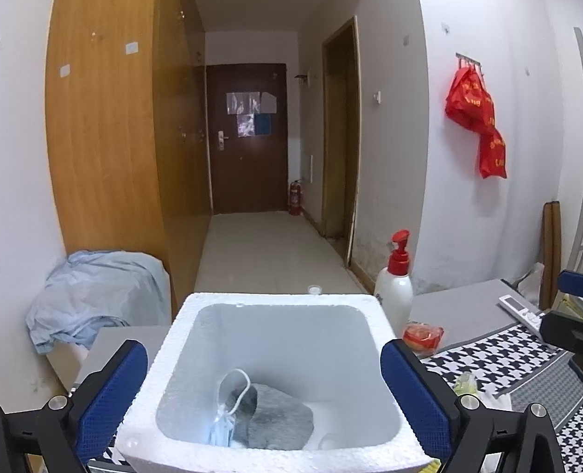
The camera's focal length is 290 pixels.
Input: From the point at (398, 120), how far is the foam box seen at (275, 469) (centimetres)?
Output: Roughly 168.4 centimetres.
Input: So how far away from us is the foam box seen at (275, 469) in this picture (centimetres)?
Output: I'd estimate 10.4 centimetres.
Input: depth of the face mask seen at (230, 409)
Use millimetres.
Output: 265 millimetres or so.
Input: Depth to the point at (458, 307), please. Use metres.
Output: Maybe 0.506 metres.
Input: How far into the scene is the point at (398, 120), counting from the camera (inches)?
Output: 57.5 inches from the camera.
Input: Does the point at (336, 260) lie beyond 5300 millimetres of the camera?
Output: No
